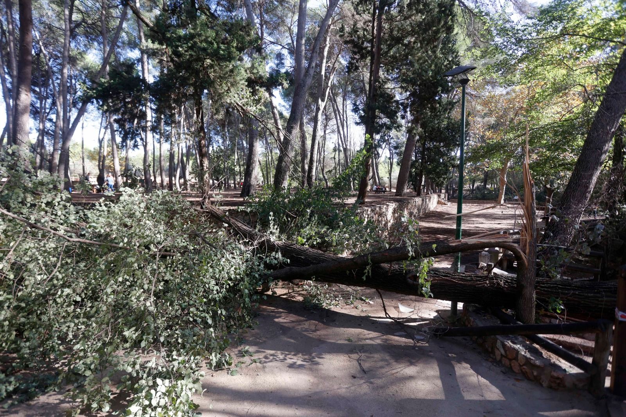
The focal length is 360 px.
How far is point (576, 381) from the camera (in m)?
3.428
